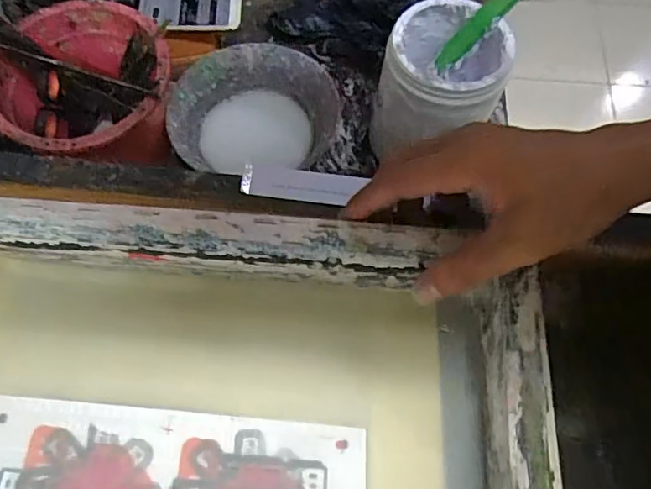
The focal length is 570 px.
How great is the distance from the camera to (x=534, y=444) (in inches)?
11.43

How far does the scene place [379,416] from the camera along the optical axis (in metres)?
0.326

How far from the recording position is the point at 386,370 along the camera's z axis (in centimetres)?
34.0

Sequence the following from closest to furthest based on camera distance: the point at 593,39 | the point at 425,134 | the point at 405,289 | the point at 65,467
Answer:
the point at 65,467 → the point at 405,289 → the point at 425,134 → the point at 593,39

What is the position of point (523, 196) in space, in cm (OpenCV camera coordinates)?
(9.7, -2.4, 28.8)

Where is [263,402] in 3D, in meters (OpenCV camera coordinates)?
(-0.036, 0.090, 0.323)

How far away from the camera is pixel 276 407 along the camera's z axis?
0.323 metres

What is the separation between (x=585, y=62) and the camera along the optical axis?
1.717 m

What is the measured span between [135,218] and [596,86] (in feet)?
5.692

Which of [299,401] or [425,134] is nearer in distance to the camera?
[299,401]

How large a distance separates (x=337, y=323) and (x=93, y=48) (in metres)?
0.354

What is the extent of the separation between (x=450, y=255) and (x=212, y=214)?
0.457ft

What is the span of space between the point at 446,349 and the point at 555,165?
123 mm

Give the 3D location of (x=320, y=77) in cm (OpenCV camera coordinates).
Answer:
(-0.5, -16.0, 53.8)

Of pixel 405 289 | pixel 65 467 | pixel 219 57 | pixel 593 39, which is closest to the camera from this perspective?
pixel 65 467

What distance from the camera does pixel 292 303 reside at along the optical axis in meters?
0.348

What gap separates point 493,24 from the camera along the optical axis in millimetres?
459

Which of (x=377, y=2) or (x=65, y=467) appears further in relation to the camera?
(x=377, y=2)

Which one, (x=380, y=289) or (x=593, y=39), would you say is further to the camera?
(x=593, y=39)

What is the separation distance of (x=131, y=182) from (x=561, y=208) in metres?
0.265

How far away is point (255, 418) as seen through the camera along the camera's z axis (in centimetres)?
31.8

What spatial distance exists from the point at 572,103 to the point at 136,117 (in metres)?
1.622

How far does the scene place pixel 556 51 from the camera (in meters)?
1.703
